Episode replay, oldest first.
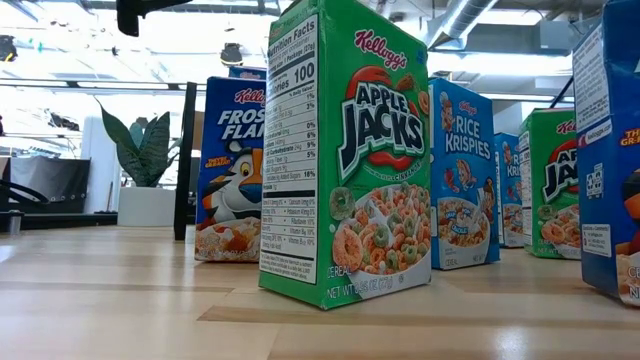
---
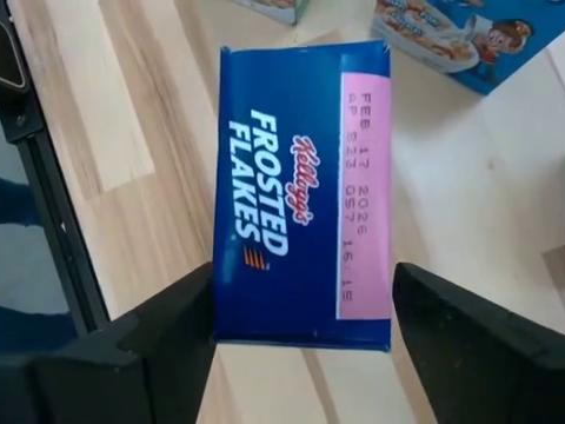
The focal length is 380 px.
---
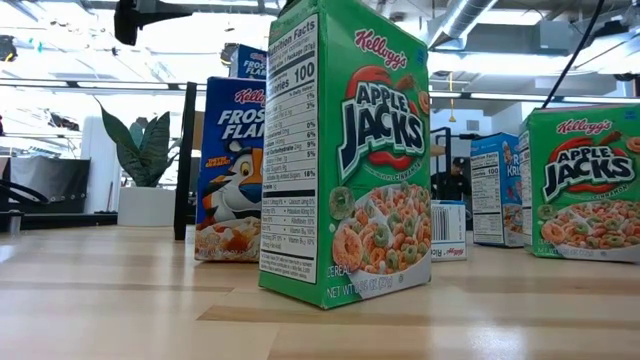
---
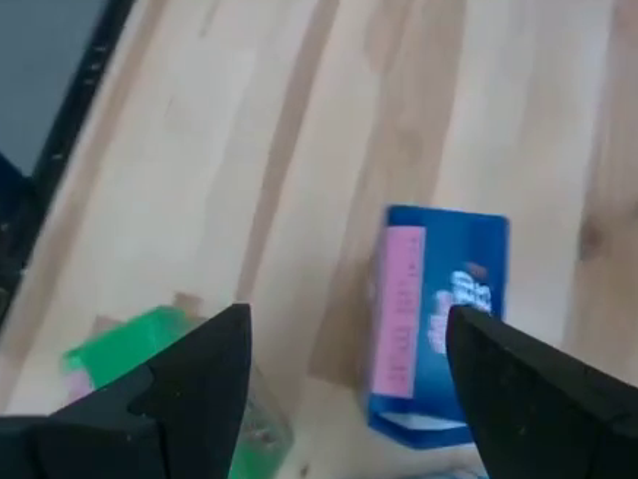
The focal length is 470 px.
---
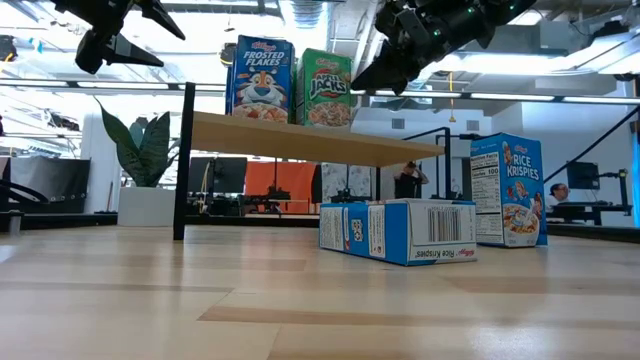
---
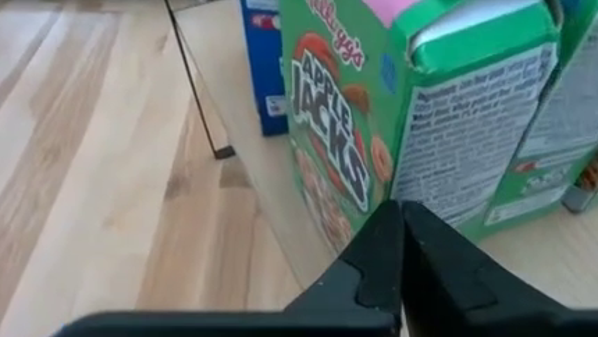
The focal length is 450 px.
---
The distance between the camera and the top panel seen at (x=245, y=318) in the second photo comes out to eight centimetres.
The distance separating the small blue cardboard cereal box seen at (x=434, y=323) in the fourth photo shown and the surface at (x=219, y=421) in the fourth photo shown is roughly nine centimetres.
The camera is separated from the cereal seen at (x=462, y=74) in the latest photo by eight centimetres.
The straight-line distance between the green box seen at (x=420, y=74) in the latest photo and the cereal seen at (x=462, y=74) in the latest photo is one centimetre.
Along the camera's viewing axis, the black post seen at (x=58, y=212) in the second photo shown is twenty-two centimetres out.
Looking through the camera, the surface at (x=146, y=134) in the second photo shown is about twenty-two centimetres away.
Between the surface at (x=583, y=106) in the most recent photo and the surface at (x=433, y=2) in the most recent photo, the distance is seven centimetres.
